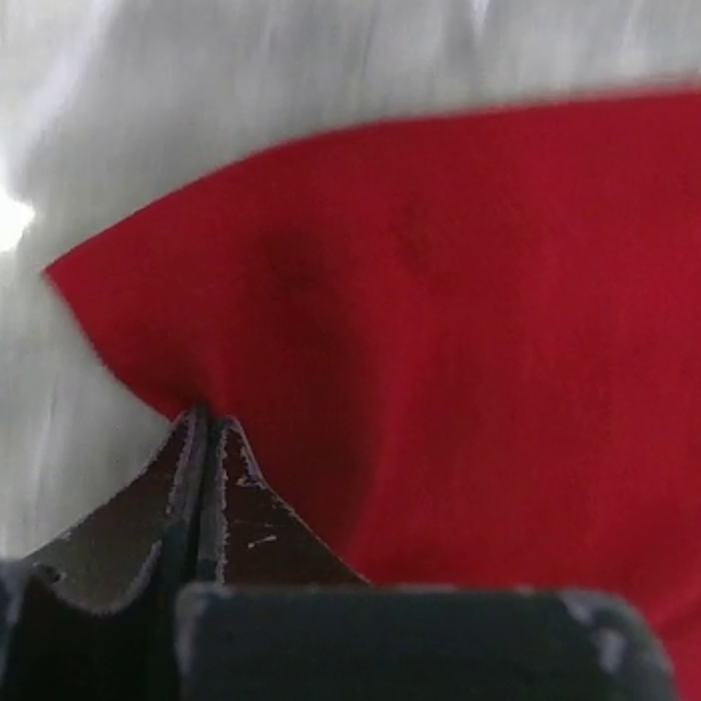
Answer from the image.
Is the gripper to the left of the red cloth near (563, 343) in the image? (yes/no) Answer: yes
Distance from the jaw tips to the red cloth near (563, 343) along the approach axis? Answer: approximately 0.021 m
